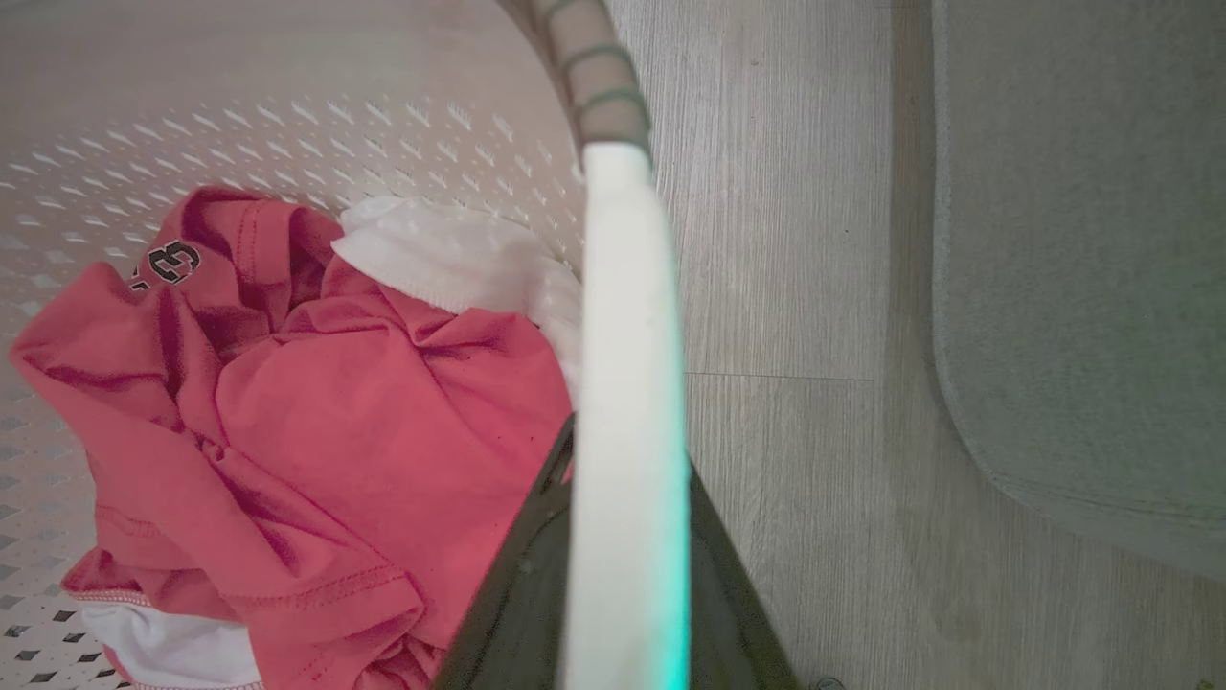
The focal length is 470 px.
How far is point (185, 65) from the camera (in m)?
0.14
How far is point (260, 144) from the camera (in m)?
0.16
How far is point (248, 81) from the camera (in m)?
0.14
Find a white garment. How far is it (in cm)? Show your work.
Position in the image: (448, 255)
Edges: (456, 312), (512, 222)
Span in the image = √((512 − 456)² + (312 − 222)²) = 106 px
Actual span ≈ 4.0 cm
Distance from the camera = focal length × actual span ÷ span in the image = 470 × 4.0 ÷ 106 = 17.7 cm
